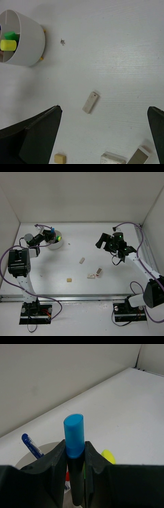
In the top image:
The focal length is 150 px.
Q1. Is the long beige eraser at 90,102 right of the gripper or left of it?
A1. left

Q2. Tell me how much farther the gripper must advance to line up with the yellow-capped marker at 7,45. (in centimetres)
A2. roughly 22.6 cm

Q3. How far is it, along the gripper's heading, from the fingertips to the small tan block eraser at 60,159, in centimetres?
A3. roughly 3.3 cm

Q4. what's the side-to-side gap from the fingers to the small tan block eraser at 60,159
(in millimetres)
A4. left 119 mm

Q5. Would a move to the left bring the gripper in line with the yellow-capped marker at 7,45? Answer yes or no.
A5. yes

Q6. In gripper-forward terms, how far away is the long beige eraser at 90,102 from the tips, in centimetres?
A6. roughly 12.7 cm

